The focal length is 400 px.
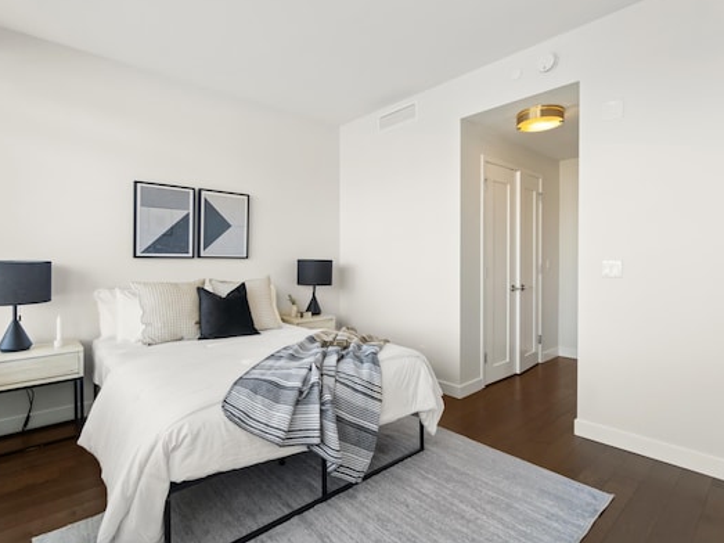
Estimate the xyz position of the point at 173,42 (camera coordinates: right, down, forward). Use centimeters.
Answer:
(-138, -168, 287)

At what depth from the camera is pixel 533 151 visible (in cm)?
445

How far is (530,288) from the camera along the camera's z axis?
4491 mm

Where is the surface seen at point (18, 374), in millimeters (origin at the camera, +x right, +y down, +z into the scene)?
(-2147, 643, 2472)

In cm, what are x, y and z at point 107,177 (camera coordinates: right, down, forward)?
(-203, -75, 312)

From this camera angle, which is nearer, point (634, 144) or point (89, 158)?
point (634, 144)

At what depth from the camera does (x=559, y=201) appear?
16.5 ft

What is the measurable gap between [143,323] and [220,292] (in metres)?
0.63

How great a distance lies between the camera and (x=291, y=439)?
71.5 inches

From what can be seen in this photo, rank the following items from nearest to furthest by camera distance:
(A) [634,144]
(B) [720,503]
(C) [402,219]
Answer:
1. (B) [720,503]
2. (A) [634,144]
3. (C) [402,219]

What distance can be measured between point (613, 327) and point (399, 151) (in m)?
2.45

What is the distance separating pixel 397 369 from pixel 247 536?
1.11m

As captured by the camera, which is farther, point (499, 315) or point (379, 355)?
point (499, 315)

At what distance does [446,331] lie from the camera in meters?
3.63

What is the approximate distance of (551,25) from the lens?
269cm

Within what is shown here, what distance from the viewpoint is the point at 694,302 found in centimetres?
234

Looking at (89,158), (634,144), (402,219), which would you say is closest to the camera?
(634,144)

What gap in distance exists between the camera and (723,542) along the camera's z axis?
1761mm

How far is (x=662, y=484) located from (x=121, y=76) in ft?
15.2

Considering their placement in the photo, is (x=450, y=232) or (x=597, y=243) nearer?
(x=597, y=243)

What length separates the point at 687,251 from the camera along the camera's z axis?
235 centimetres

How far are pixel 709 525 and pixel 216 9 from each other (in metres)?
3.86

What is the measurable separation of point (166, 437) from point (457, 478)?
1568 millimetres
